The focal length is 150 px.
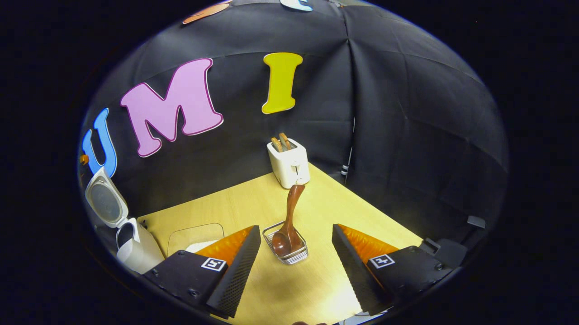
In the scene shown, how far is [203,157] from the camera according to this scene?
52.7 centimetres

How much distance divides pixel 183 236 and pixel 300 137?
0.706m

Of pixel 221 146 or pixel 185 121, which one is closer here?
pixel 185 121

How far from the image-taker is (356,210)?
43.7cm

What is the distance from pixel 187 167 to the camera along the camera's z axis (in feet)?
1.641

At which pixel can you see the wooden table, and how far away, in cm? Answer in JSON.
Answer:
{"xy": [235, 203], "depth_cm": 57.5}

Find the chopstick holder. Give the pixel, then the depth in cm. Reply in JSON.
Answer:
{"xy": [295, 257], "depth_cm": 28.5}

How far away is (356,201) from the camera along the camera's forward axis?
1.549 feet

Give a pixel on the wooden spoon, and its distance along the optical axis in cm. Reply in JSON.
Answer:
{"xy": [289, 219], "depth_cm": 31.1}

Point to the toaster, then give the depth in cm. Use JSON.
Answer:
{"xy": [288, 162], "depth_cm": 54.6}

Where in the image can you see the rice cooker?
(133, 248)

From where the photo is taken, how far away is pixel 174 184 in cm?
50.2

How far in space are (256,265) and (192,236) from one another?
224mm

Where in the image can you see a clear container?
(194, 237)

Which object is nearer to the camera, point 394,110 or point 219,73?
point 219,73

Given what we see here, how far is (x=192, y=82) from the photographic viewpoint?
1.051 ft

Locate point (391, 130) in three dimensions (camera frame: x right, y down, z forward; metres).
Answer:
(0.472, -0.195, 0.536)

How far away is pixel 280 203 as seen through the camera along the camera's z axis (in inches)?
21.57

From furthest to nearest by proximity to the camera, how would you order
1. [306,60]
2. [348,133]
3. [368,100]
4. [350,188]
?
[350,188], [348,133], [368,100], [306,60]

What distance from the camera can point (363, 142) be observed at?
677 millimetres

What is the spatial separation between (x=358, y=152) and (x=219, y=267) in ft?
2.598

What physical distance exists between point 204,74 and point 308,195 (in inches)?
25.23

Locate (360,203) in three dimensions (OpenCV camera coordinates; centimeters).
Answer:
(24.8, 14.6, 45.9)
